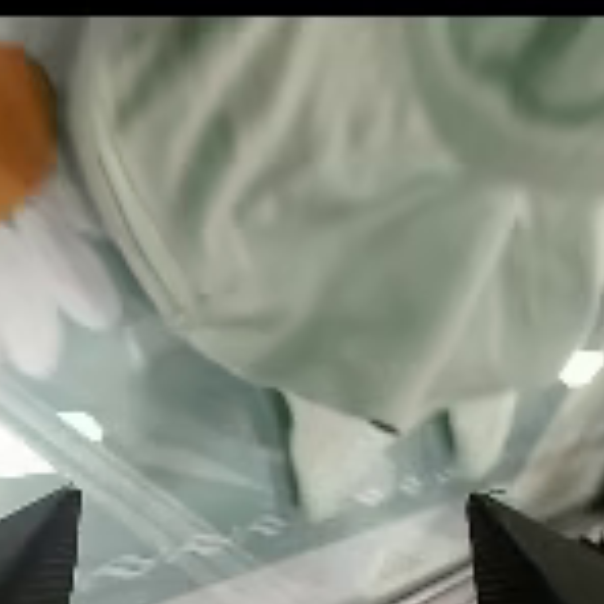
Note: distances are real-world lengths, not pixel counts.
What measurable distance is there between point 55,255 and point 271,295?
8.3 centimetres

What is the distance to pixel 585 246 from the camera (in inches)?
18.51

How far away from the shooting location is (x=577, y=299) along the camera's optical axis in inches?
19.45

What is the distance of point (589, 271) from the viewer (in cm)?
49.0

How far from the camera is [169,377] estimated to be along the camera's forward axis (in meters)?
0.26

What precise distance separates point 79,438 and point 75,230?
55mm

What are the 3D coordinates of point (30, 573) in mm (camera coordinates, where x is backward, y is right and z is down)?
(-99, -28, 28)

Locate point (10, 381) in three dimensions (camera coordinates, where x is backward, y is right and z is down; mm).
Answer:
(-213, -64, 17)

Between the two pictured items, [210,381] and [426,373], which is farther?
[426,373]

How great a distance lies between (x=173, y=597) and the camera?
299mm

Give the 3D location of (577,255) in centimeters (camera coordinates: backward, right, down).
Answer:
(-46.7, 13.0, -2.2)

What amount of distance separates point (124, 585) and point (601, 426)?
44.8 centimetres

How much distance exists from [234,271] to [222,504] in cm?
8.0

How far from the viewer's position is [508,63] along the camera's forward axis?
33.9cm

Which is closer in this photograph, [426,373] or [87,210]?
[87,210]

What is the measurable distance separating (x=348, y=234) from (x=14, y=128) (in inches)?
5.12

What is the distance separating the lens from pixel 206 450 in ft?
0.93

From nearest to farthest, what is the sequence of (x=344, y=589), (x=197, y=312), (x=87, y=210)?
(x=87, y=210) < (x=197, y=312) < (x=344, y=589)

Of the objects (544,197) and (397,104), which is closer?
(397,104)

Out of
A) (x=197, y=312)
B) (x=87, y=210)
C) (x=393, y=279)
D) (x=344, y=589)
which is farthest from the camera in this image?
(x=344, y=589)

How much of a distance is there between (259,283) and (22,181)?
0.295 feet

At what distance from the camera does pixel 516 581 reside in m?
0.10

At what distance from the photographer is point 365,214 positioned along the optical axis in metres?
0.30
